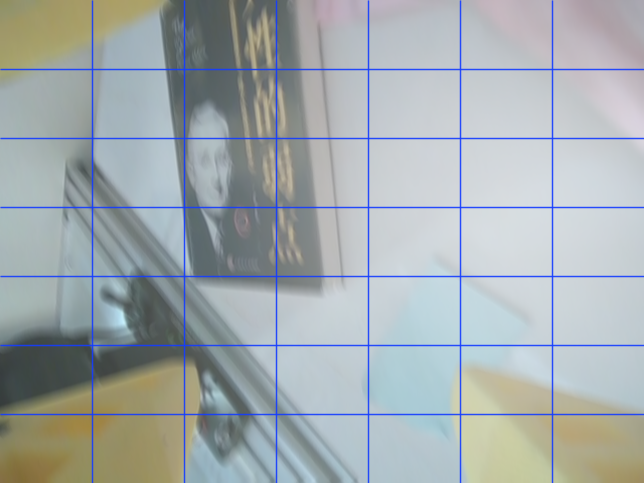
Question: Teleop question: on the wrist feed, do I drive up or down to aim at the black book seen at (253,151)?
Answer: up

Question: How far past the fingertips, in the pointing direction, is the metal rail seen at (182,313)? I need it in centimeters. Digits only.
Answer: 22.4

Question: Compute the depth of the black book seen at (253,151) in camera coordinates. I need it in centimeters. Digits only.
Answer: 24.7

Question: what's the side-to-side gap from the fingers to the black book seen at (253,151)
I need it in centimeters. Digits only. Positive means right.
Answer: -4.5

